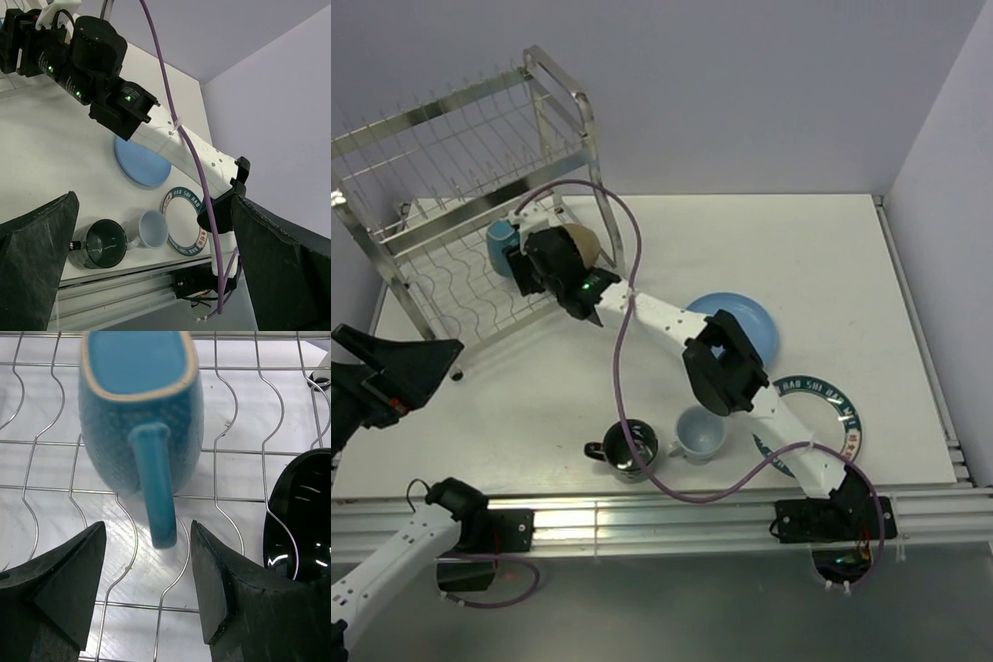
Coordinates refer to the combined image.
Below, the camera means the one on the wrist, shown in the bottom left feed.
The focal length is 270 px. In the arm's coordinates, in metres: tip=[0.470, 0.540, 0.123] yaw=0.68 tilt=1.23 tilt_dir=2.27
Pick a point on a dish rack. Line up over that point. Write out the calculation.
Dish rack: at (13, 455)
Where the gripper would land: (158, 554)
Gap right in the picture ≈ -0.153 m
Gap up in the picture ≈ 0.103 m
Picture right, in the arm's axes = (cos(yaw), sin(yaw)) = (cos(0.68), sin(0.68)) = (0.778, 0.629)
Picture up, in the arm's axes = (-sin(yaw), cos(yaw)) = (-0.629, 0.778)
Move = gap right × picture right + gap up × picture up = -0.153 × (0.778, 0.629) + 0.103 × (-0.629, 0.778) = (-0.184, -0.016) m
Goal = tip + move = (0.470, 0.540) + (-0.184, -0.016) = (0.286, 0.524) m
Length of the move = √((-0.184)² + (-0.016)²) = 0.185 m
Already lined up (within 0.02 m)? 0.185 ≥ 0.02, so no
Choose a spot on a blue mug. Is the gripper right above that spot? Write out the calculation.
Blue mug: at (140, 400)
Where the gripper would land: (158, 554)
Gap right in the picture ≈ 0.003 m
Gap up in the picture ≈ 0.039 m
Picture right, in the arm's axes = (cos(yaw), sin(yaw)) = (cos(0.68), sin(0.68)) = (0.778, 0.629)
Picture up, in the arm's axes = (-sin(yaw), cos(yaw)) = (-0.629, 0.778)
Move = gap right × picture right + gap up × picture up = 0.003 × (0.778, 0.629) + 0.039 × (-0.629, 0.778) = (-0.022, 0.032) m
Goal = tip + move = (0.470, 0.540) + (-0.022, 0.032) = (0.448, 0.572) m
Length of the move = √((-0.022)² + 0.032²) = 0.039 m
Lined up (within 0.02 m)? 0.039 ≥ 0.02, so no
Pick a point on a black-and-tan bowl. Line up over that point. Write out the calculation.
Black-and-tan bowl: at (317, 517)
Where the gripper would land: (158, 554)
Gap right in the picture ≈ 0.108 m
Gap up in the picture ≈ 0.012 m
Picture right, in the arm's axes = (cos(yaw), sin(yaw)) = (cos(0.68), sin(0.68)) = (0.778, 0.629)
Picture up, in the arm's axes = (-sin(yaw), cos(yaw)) = (-0.629, 0.778)
Move = gap right × picture right + gap up × picture up = 0.108 × (0.778, 0.629) + 0.012 × (-0.629, 0.778) = (0.076, 0.077) m
Goal = tip + move = (0.470, 0.540) + (0.076, 0.077) = (0.546, 0.617) m
Length of the move = √(0.076² + 0.077²) = 0.108 m
Already lined up (within 0.02 m)? 0.108 ≥ 0.02, so no
